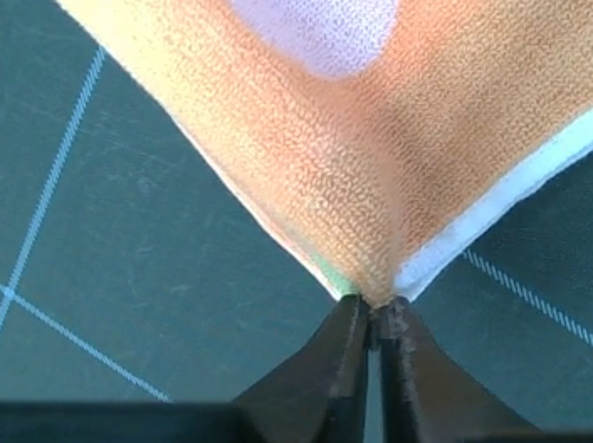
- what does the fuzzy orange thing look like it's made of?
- it looks like looped terry fabric, like a towel.
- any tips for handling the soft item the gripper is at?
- pinch it firmly by the corner and lift slowly so it doesn't slip out or bunch up.
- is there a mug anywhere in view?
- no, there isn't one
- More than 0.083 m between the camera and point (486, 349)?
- yes
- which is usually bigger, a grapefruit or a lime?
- a grapefruit
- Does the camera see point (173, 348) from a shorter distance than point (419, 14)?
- no
